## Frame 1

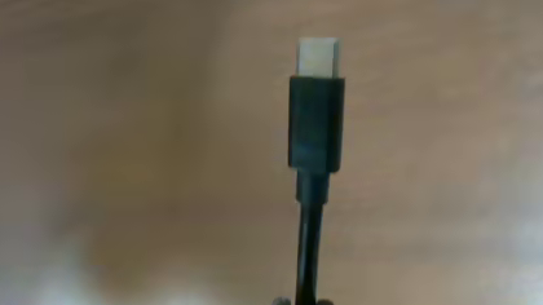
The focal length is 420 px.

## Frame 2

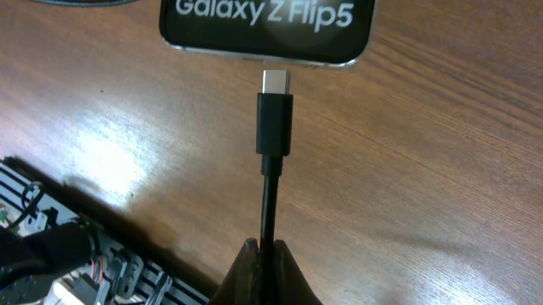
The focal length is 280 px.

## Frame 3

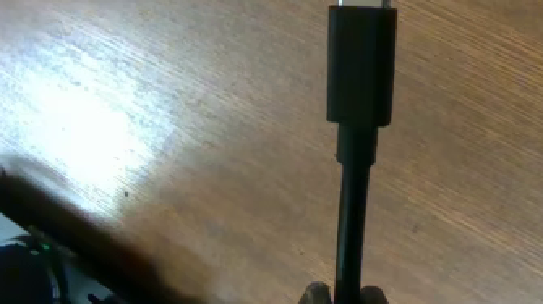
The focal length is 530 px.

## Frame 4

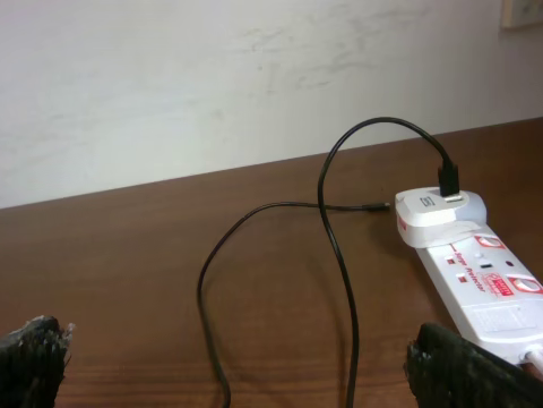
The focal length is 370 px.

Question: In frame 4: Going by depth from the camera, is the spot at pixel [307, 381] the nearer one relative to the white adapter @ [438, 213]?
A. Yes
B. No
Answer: A

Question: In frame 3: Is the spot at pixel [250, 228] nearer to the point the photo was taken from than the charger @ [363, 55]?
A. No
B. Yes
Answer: A

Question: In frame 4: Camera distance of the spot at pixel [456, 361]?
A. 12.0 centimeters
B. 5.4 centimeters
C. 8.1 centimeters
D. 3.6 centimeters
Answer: C

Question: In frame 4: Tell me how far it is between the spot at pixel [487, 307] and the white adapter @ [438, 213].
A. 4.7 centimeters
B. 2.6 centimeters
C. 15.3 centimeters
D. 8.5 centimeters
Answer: D

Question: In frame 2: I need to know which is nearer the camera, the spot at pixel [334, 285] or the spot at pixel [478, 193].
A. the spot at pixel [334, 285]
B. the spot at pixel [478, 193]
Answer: B

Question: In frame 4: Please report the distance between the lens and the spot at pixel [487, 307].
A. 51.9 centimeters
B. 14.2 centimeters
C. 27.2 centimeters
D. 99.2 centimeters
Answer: C

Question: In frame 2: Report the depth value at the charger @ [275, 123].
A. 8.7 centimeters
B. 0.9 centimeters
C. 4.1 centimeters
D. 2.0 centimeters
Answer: A

